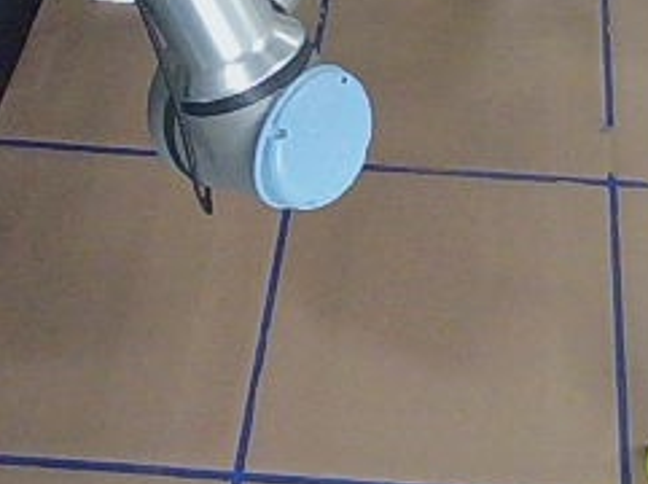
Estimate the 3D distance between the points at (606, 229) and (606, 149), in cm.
12.5
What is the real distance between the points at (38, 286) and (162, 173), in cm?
20.3
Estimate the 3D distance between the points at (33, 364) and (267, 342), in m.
0.256
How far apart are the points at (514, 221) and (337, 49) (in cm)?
36.2
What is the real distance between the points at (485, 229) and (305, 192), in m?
0.444
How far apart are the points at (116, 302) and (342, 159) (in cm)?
46.3
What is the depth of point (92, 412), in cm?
106.1
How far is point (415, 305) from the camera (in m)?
1.132
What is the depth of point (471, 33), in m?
1.380
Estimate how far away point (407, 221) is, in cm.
120.0
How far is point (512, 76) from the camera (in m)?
1.339
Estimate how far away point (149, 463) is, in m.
1.030
